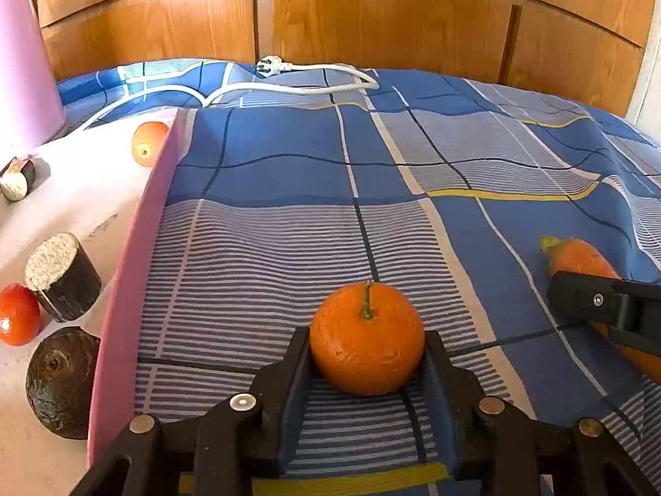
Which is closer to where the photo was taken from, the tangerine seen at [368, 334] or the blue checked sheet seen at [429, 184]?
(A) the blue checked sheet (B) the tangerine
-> (B) the tangerine
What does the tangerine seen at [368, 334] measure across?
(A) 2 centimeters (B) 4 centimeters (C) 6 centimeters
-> (B) 4 centimeters
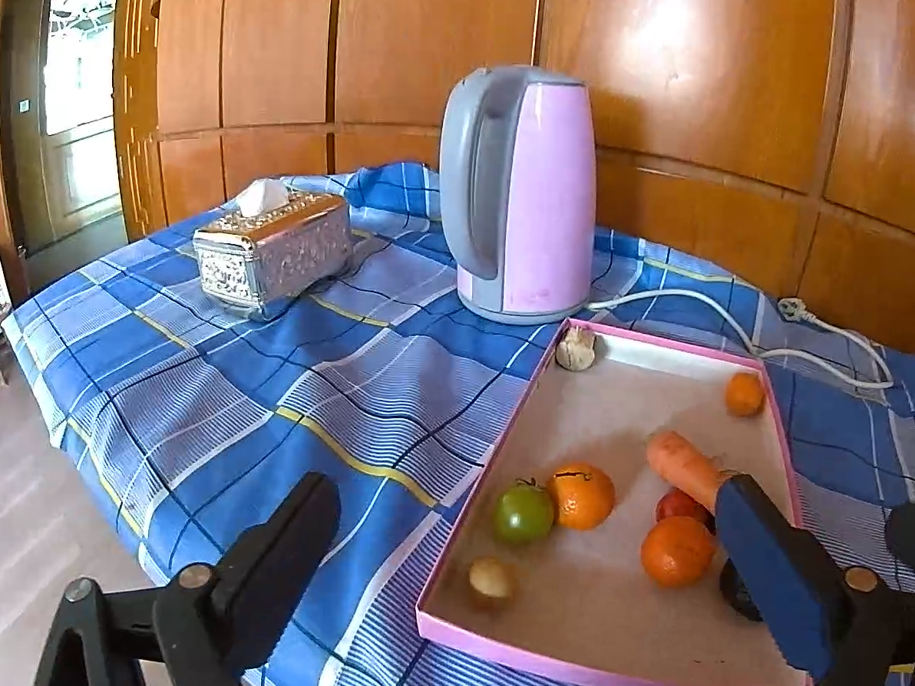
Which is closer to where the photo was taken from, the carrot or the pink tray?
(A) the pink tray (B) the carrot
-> (A) the pink tray
